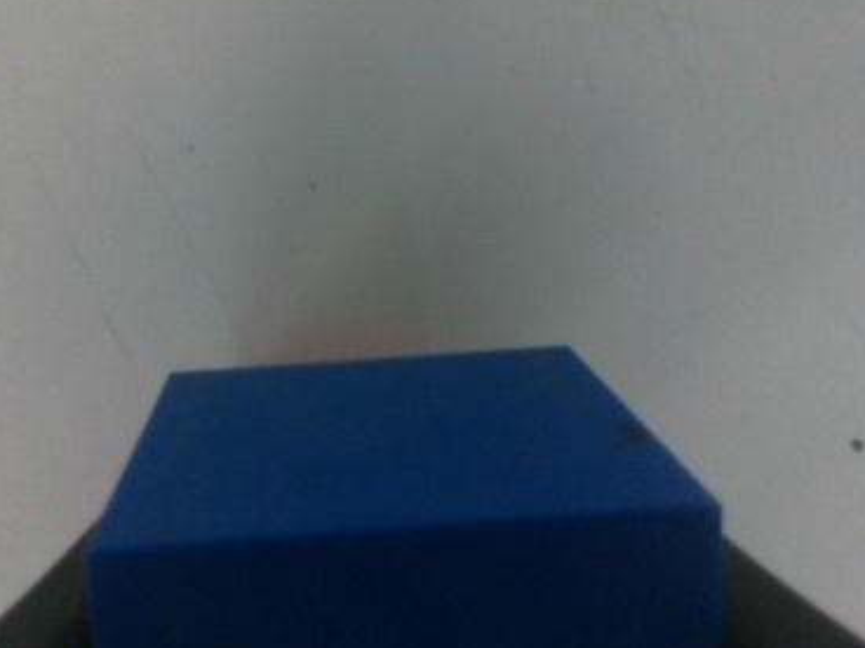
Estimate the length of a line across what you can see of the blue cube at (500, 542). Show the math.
Physical size ≈ 6.2 cm
Edge pixels: (92, 542), (722, 542)
Size in pixels = 722 - 92 = 630 px
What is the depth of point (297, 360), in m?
0.249
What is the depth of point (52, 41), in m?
0.245
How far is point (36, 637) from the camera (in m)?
0.090
